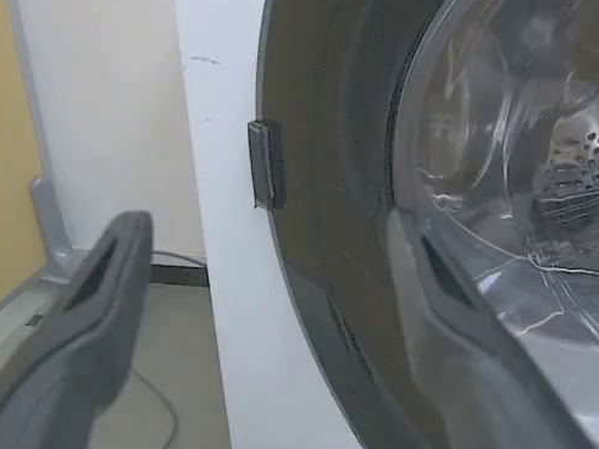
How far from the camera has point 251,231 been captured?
17.90 inches

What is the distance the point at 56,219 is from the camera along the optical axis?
3.724ft

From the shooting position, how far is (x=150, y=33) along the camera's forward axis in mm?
968

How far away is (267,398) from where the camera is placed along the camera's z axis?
21.06 inches

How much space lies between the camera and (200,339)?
1.030 m

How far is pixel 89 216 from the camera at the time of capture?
1164mm

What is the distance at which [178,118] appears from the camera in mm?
1024

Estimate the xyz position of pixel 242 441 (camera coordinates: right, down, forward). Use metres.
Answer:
(-0.055, 0.202, 0.567)

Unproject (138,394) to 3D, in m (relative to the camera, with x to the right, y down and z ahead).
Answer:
(-0.246, 0.259, 0.917)

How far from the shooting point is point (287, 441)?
0.553m

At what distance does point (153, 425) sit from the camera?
33.93 inches
